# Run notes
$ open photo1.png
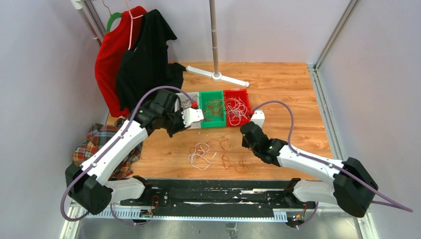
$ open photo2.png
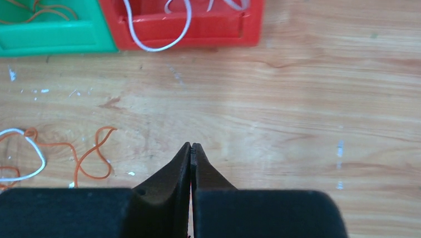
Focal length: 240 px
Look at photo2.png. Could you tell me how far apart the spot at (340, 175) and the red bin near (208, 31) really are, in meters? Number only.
0.167
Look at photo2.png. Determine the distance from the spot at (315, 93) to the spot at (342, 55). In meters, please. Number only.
0.042
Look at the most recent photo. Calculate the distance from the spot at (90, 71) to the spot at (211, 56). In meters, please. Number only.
0.123
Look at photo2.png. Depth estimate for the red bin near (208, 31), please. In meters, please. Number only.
0.189
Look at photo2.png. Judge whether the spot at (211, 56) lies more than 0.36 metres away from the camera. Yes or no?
no
